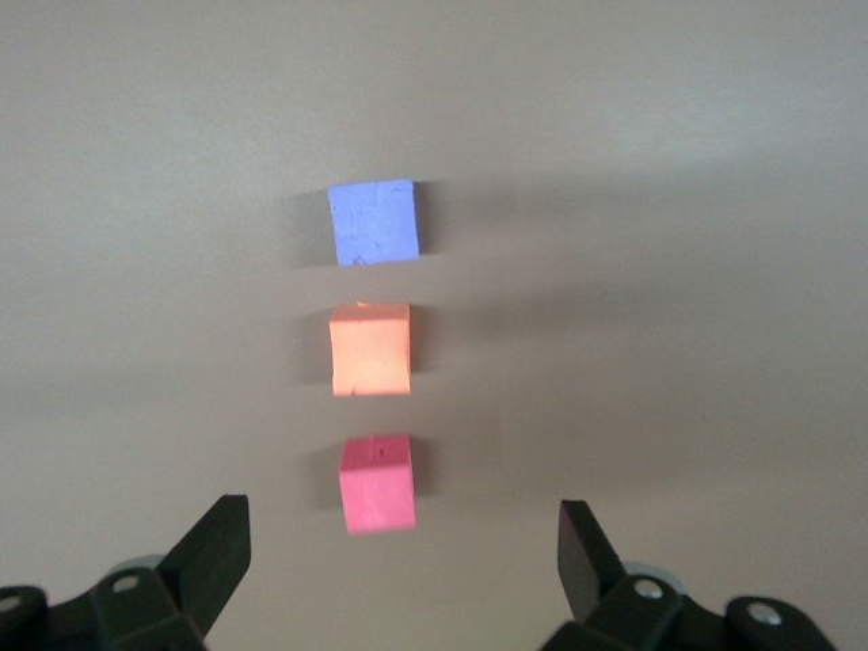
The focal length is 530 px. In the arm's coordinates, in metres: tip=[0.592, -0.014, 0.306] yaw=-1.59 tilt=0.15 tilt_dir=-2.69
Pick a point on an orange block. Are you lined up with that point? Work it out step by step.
Orange block: pixel (369, 332)
Spot straight below the gripper: (401, 337)
Gap right in the picture ≈ -0.025 m
Gap up in the picture ≈ 0.005 m
Picture right, in the arm's axes = (cos(yaw), sin(yaw)) = (cos(-1.59), sin(-1.59)) = (-0.019, -1.000)
Picture up, in the arm's axes = (-sin(yaw), cos(yaw)) = (1.000, -0.019)
Move = gap right × picture right + gap up × picture up = -0.025 × (-0.019, -1.000) + 0.005 × (1.000, -0.019) = (0.005, 0.025) m
New position = tip + move = (0.592, -0.014) + (0.005, 0.025) = (0.597, 0.011) m
Distance to move = √(0.005² + 0.025²) = 0.025 m
Lined up (within 0.02 m)? 0.025 ≥ 0.02, so no
